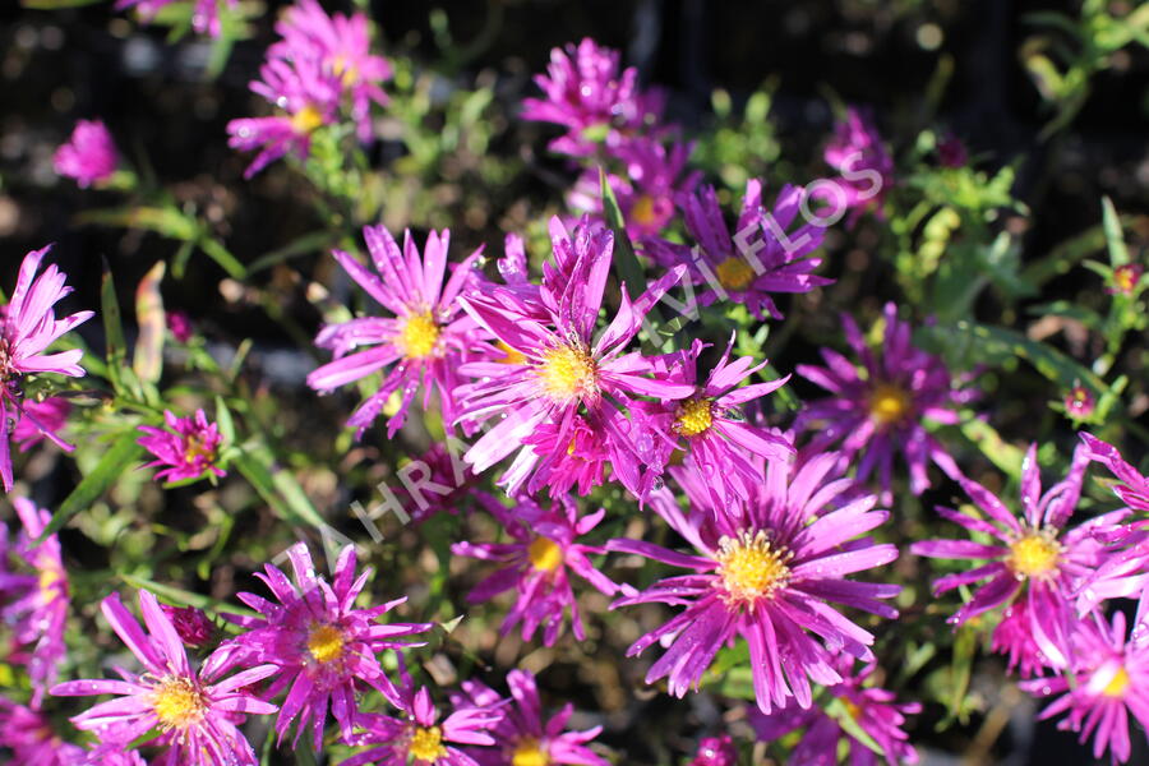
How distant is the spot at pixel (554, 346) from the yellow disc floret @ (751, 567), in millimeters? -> Close to 44 millimeters.
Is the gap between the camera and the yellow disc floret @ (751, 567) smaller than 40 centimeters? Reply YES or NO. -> YES
